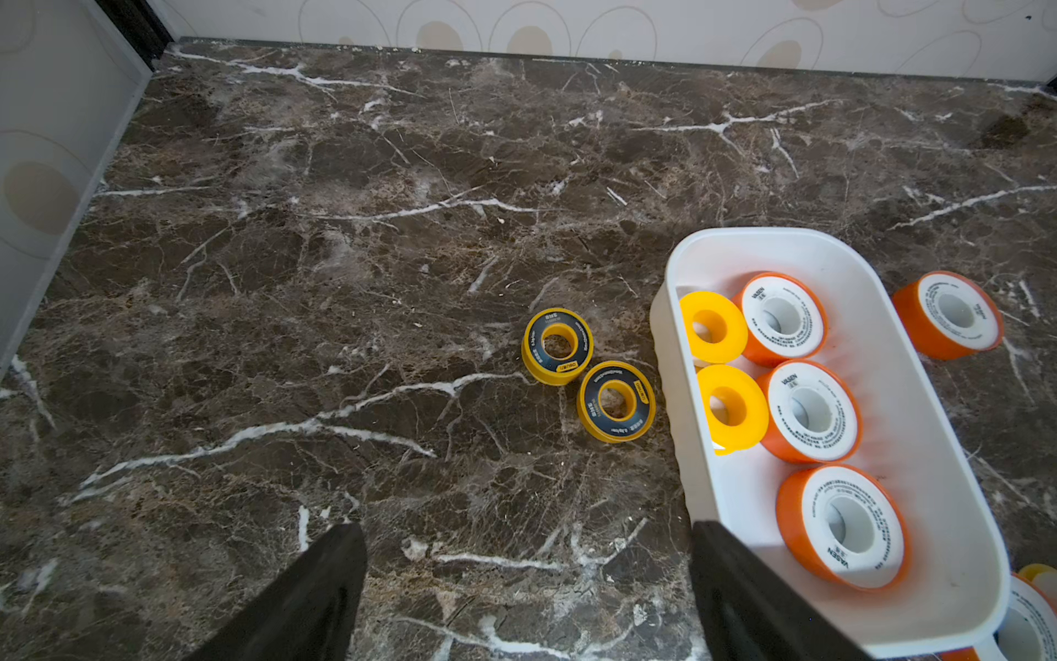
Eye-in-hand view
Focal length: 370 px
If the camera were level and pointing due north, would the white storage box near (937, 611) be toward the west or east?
east
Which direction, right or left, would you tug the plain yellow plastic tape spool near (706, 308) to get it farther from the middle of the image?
right
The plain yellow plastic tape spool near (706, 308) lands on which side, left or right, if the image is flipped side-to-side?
left
